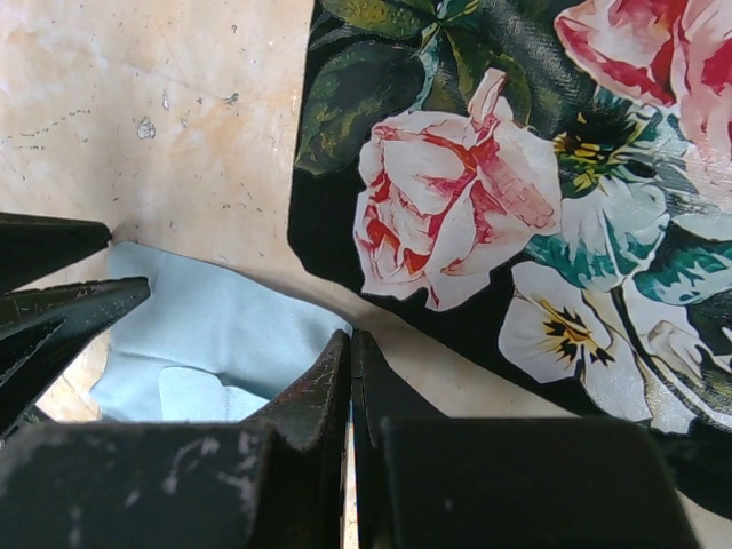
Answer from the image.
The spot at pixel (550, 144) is 2.1 centimeters above the table.
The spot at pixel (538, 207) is 2.2 centimeters above the table.
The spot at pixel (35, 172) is 0.0 centimeters above the table.
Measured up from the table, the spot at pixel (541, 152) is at 2.1 centimeters.
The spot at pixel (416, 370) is 0.0 centimeters above the table.
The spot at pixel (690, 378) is 2.7 centimeters above the table.
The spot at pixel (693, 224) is 2.1 centimeters above the table.
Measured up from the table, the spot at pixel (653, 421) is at 2.7 centimeters.
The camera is 13.3 centimeters above the table.
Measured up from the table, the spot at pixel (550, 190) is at 2.1 centimeters.
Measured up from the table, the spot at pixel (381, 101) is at 2.0 centimeters.
